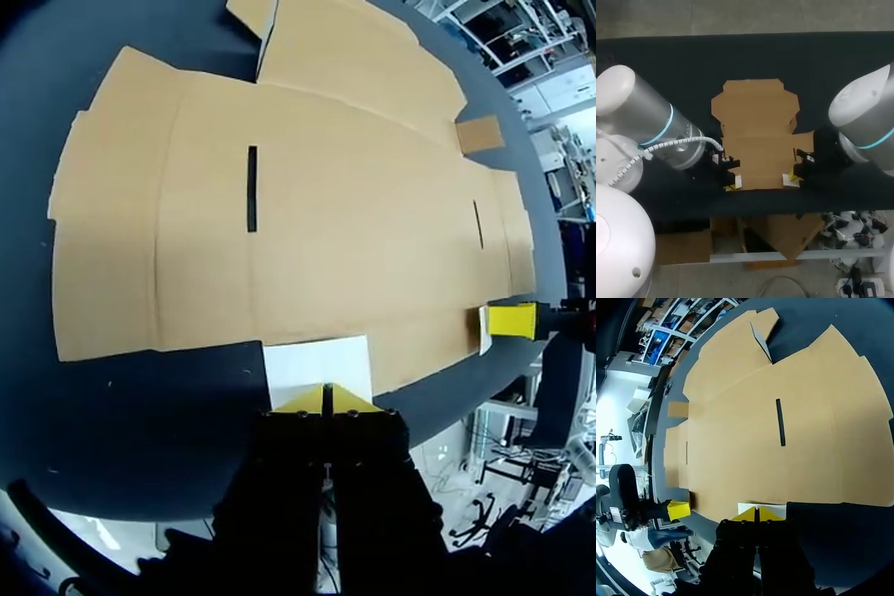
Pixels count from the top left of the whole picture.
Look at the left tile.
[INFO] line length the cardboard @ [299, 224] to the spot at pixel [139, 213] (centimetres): 7
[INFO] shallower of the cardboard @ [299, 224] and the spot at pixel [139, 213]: spot at pixel [139, 213]
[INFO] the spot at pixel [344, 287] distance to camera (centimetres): 12
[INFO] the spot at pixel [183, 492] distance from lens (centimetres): 9
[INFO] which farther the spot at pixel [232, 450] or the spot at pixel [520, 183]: spot at pixel [520, 183]
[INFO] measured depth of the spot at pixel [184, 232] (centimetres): 9
